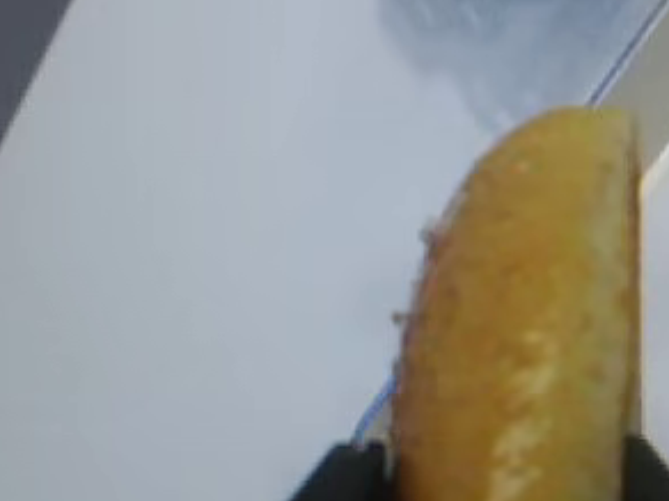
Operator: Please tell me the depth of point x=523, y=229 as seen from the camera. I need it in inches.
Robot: 4.2 in
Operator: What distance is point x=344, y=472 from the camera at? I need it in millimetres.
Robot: 108 mm
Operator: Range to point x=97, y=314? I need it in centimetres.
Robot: 50.5 cm
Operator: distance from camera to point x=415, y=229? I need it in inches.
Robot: 14.1 in
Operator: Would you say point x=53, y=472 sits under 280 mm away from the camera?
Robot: No
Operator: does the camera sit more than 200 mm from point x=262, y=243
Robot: Yes
